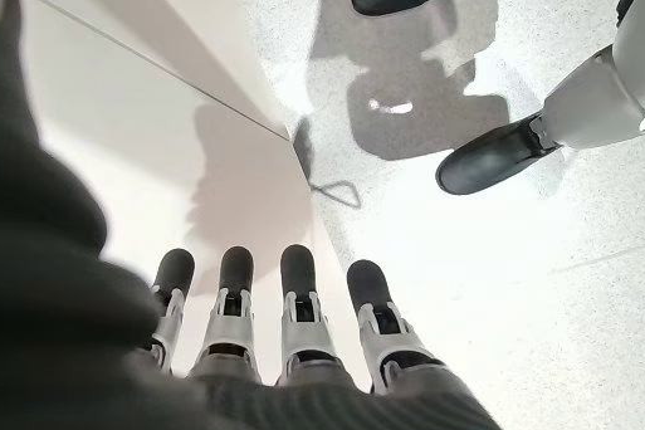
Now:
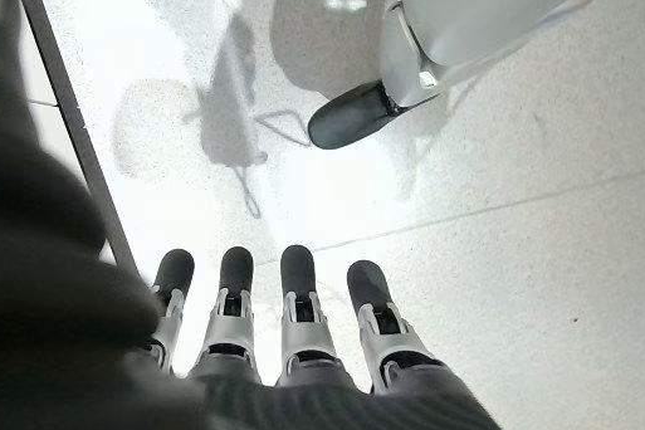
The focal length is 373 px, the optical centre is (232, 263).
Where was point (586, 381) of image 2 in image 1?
out of view
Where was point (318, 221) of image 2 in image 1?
[566, 224]
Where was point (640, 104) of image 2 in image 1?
out of view
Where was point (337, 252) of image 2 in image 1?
[598, 256]
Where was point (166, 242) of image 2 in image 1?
hidden
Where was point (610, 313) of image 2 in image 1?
out of view
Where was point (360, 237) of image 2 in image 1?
[626, 235]
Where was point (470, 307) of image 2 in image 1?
out of view
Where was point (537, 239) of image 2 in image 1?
out of view
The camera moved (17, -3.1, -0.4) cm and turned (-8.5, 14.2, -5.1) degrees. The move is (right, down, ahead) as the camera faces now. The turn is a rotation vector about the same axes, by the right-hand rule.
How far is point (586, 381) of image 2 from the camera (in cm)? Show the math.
Same point in image 1: out of view, so can't triangulate
Depth ≈ 54.0 cm
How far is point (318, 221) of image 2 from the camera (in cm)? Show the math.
Same point in image 1: (566, 224)
Lens distortion: small
With the camera's turn undone = (566, 224) rotated by (8.5, -14.2, 5.1) degrees = (436, 200)
Parallax in x = 436 - 318 = 118 px
Pixels from centre = 436 - 232 = 204 px
Depth = (focal length · move right - pixels from centre · move ahead) / parallax = (373 · 17 - 204 · (-0.4)) / 118 = (6341 - (-81.6)) / 118 = 6422.6 / 118 = 54.4 cm
